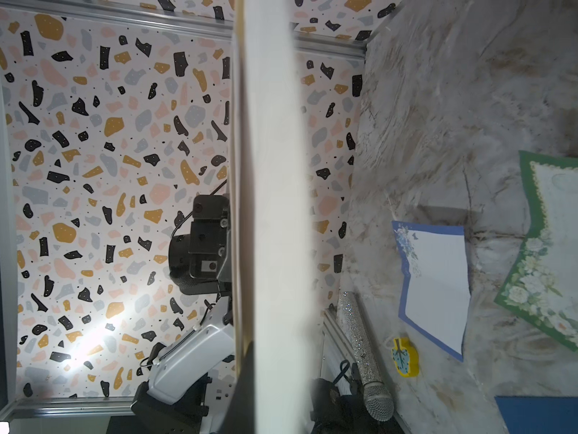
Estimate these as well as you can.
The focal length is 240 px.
Along the viewing direction, how far away is the surface at (327, 334)?

76.8cm

What's nearer the camera in this picture, the surface at (46, 130) or the surface at (94, 366)?

the surface at (46, 130)

From where this photo was taken, how far away is the surface at (186, 127)?

66.3cm

What's the range from the camera to the surface at (57, 252)?

65.1cm

